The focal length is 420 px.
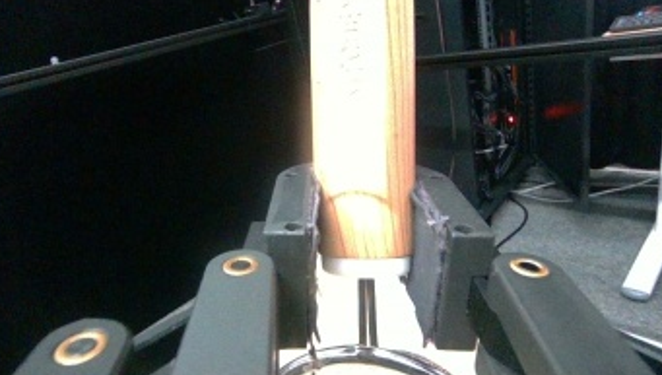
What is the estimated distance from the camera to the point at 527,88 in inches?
73.12

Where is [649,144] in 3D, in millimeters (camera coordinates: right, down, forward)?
(1270, -171, 1712)

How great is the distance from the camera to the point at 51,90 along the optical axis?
934 mm

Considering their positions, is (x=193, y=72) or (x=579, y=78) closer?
(x=193, y=72)

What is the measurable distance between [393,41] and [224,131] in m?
1.237

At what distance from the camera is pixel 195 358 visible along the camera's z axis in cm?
5.2

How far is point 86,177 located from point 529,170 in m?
1.811

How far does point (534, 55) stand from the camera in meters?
0.934

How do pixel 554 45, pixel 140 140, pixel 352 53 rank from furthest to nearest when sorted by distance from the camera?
pixel 140 140
pixel 554 45
pixel 352 53

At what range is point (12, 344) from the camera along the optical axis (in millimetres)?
925

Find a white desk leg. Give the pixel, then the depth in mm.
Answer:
[661, 232], 1394 mm

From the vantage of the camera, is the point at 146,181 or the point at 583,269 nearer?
the point at 146,181

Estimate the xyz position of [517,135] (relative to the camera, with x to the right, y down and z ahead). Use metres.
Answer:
(0.828, -0.234, 1.898)

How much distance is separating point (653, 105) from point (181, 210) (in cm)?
176.6

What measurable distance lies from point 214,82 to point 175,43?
17.2 cm

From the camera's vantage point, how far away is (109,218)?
1.051 meters

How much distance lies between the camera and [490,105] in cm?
183.9

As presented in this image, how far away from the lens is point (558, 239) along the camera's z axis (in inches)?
59.95
